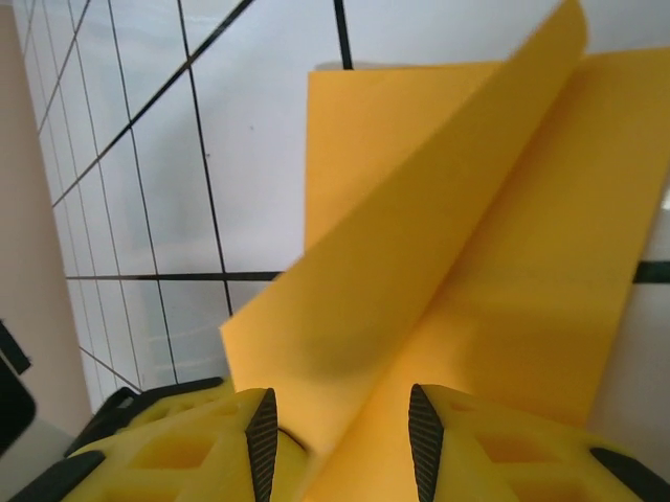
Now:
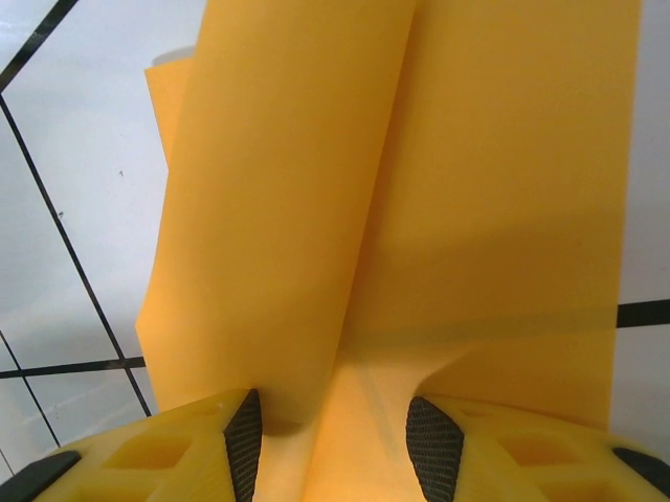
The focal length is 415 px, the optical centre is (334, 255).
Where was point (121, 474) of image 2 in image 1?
on the gripper
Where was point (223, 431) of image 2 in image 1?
on the gripper
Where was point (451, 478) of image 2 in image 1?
on the gripper
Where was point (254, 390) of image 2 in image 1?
on the gripper
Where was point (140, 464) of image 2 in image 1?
on the gripper
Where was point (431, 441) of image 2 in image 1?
on the gripper
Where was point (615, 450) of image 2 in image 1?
on the gripper
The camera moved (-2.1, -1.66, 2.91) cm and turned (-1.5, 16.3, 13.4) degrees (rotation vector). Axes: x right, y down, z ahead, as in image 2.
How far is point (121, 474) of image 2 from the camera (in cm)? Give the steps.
Match in image 1: it moves with the camera, so can't triangulate
Depth: about 5.8 cm
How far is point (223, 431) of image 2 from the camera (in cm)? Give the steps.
Match in image 1: it moves with the camera, so can't triangulate
Depth: about 7.0 cm
